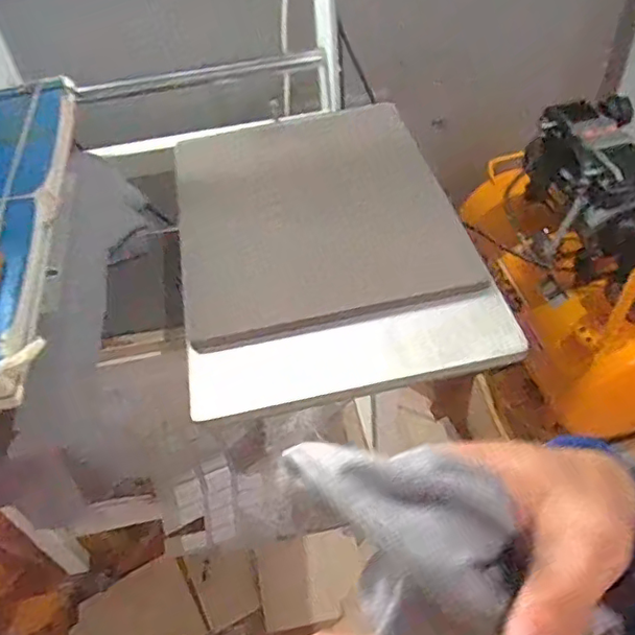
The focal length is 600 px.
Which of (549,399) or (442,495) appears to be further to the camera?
(549,399)

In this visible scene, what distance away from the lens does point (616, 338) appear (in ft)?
3.696

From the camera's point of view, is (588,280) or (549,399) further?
(549,399)

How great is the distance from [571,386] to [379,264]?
26.68 inches

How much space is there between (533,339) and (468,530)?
1189mm

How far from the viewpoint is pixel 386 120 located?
3.418ft

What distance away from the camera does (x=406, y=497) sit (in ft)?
0.693

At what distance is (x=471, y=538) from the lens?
203 mm

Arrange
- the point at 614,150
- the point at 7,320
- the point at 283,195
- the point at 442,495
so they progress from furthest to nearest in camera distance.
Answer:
the point at 614,150 → the point at 283,195 → the point at 7,320 → the point at 442,495

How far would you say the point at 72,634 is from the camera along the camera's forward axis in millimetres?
1380

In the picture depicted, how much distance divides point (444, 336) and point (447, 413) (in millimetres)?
1006

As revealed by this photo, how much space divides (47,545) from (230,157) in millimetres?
936

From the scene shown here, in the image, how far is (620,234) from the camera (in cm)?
109.3

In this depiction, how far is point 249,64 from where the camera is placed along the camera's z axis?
4.067 ft

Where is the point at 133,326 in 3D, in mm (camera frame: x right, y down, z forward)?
(-277, 13, 896)

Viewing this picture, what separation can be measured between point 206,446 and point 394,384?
0.663 metres

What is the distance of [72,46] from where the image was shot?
3.961 feet

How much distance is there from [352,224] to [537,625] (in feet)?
2.360

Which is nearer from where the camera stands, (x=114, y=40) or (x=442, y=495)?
(x=442, y=495)

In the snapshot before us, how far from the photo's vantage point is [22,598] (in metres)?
1.391

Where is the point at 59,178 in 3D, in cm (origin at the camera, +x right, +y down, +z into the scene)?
(-37.0, -20.0, 85.2)

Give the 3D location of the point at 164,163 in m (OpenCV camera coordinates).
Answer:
(-0.285, -0.287, 1.108)

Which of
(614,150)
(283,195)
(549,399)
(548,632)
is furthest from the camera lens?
(549,399)
